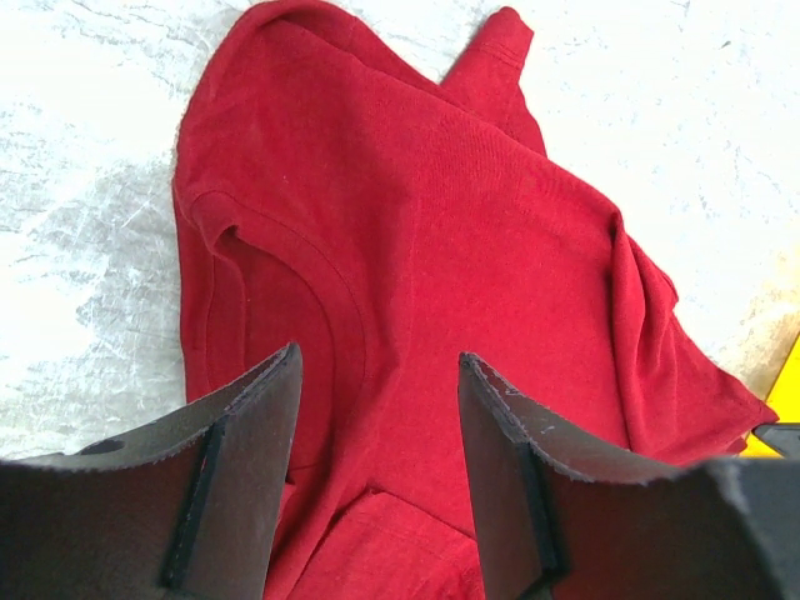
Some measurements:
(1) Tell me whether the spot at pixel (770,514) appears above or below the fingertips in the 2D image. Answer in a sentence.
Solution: The spot at pixel (770,514) appears below the fingertips in the 2D image.
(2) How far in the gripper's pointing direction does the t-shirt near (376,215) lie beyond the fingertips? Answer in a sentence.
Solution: The remaining forward travel before the fingers are even with the t-shirt is 128 millimetres.
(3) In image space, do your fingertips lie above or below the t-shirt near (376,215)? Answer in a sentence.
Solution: In the 2D image, the fingertips are below the t-shirt near (376,215).
